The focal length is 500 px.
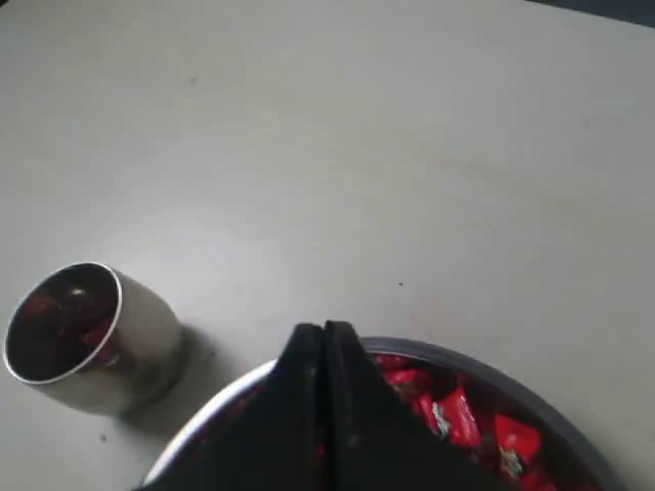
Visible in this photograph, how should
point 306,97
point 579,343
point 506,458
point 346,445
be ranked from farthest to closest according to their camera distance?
point 306,97 > point 579,343 > point 506,458 > point 346,445

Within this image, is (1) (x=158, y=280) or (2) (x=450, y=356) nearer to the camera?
(2) (x=450, y=356)

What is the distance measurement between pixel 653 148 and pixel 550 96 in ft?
0.245

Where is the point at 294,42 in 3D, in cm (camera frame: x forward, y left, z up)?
(47.0, 2.9, 16.9)

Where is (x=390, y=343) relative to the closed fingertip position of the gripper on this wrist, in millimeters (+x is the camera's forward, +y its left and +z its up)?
(133, -33, -28)

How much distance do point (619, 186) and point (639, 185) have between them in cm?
1.0

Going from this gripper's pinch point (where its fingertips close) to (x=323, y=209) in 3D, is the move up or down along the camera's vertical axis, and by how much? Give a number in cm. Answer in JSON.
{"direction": "up", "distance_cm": 4.2}

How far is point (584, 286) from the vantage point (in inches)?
10.97

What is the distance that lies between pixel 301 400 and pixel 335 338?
24mm

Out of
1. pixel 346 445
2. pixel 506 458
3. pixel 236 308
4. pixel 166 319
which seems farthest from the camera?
pixel 236 308

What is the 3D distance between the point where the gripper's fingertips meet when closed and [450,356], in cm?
13.8

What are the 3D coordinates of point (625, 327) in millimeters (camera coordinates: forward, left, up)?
(262, -155, -54)

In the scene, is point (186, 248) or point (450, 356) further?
point (186, 248)

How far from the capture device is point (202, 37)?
0.517 metres

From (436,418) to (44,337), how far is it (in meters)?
0.214

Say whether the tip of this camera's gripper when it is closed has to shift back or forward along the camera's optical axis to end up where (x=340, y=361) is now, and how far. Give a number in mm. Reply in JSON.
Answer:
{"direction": "back", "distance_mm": 25}

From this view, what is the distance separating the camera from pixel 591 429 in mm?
243

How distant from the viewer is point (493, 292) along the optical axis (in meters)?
0.290

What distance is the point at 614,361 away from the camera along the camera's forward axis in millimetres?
255

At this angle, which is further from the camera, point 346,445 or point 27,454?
point 27,454

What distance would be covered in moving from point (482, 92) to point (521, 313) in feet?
0.569

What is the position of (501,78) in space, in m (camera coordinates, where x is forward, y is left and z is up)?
(0.376, -0.130, 0.108)

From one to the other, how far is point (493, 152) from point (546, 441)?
189mm

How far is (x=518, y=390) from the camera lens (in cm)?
22.5

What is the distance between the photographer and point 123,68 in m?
0.526

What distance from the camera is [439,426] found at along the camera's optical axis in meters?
0.235

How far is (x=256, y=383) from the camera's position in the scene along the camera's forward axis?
261 millimetres
